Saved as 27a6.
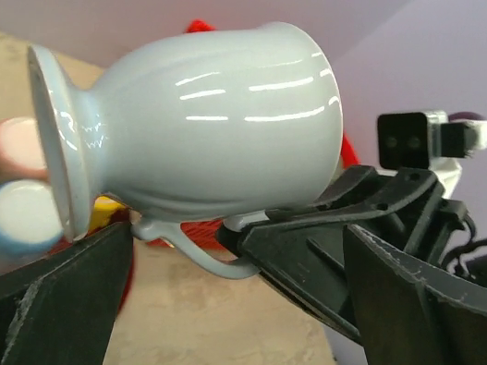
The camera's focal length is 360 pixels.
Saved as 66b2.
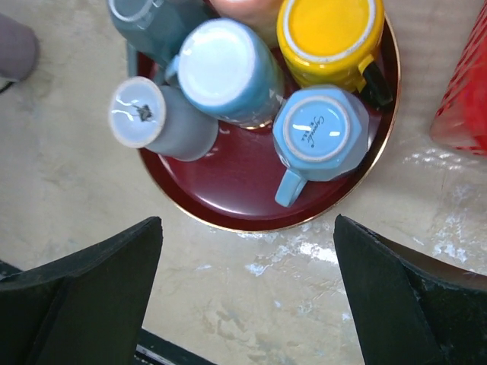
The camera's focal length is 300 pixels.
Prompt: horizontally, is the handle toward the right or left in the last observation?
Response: right

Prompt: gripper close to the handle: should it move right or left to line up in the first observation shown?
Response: left

